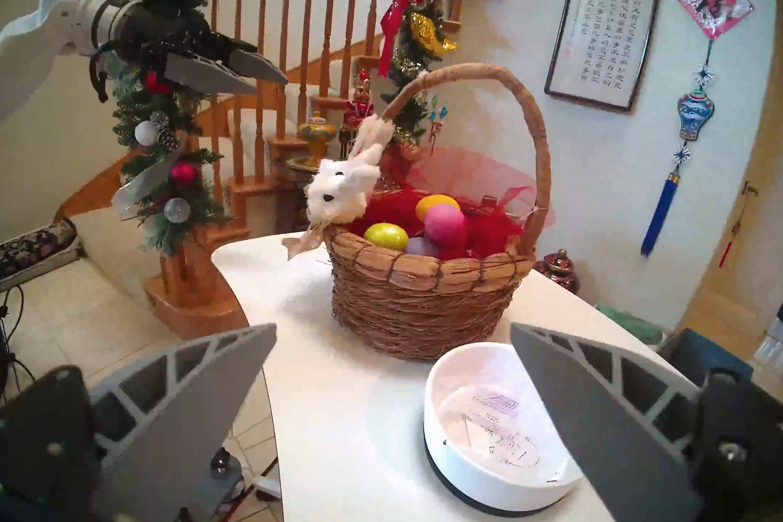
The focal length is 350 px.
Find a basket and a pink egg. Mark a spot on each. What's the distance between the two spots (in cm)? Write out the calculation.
Basket: at (411, 305), depth ≈ 31.9 cm
Pink egg: at (446, 226), depth ≈ 33.7 cm
Gap across the image ≈ 8.1 cm
Depth gap = 33.7 - 31.9 = 1.8 cm
Total distance = √(gap across the image² + depth gap²) = √(8.1² + 1.8²) = 8.3 cm
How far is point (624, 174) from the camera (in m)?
1.334
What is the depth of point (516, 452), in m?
0.257
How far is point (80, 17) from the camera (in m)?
0.294
